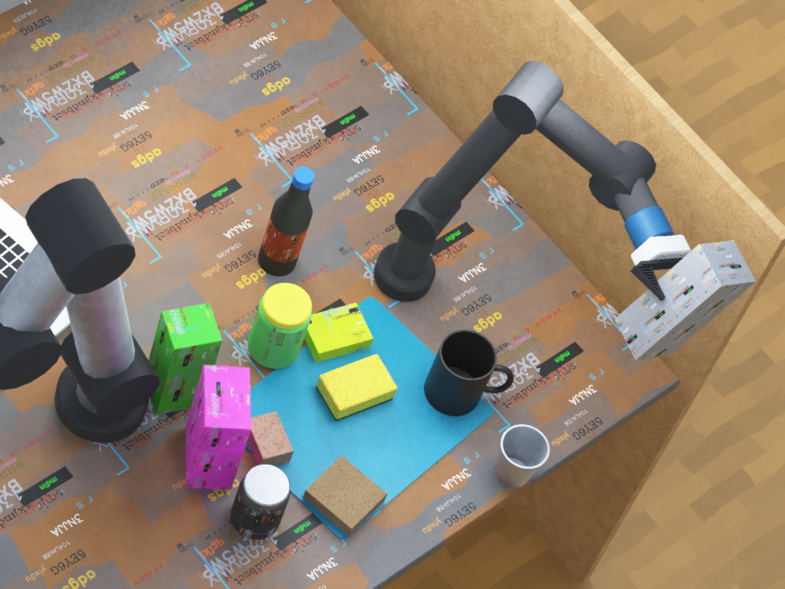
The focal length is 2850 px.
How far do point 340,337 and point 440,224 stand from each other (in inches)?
9.19

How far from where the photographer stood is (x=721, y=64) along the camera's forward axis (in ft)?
18.845

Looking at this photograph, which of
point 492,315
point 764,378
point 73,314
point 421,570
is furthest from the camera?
point 764,378

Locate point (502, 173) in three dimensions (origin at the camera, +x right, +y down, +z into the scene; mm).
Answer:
(178, -195, 4602)

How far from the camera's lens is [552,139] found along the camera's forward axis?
3.990m

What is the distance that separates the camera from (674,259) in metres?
4.075

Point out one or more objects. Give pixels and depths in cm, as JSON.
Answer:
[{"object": "box", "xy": [182, 355], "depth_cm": 404.6}]

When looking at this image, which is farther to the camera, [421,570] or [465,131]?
[421,570]

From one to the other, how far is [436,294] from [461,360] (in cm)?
13.9

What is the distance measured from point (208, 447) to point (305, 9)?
92.6 cm

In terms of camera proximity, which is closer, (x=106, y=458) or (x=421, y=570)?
(x=106, y=458)

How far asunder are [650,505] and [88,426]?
139.7cm

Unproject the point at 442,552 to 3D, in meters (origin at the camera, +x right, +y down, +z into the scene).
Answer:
(0.088, 0.454, 5.010)

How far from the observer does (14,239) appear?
14.023 feet

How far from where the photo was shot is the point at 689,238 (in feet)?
14.072

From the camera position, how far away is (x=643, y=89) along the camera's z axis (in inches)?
165.82

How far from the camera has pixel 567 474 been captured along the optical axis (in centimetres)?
489.1

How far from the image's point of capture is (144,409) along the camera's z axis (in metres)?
4.140
